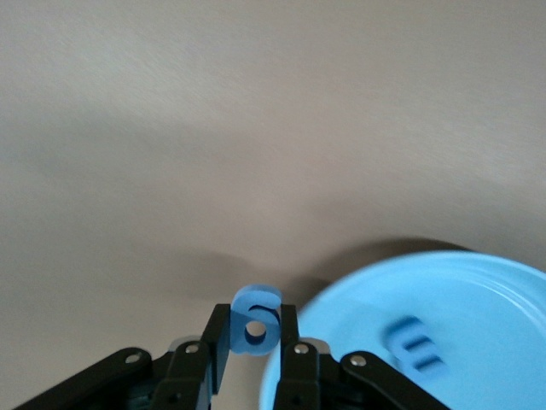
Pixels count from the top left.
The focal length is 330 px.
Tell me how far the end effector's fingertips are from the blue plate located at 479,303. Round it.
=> About 13 centimeters
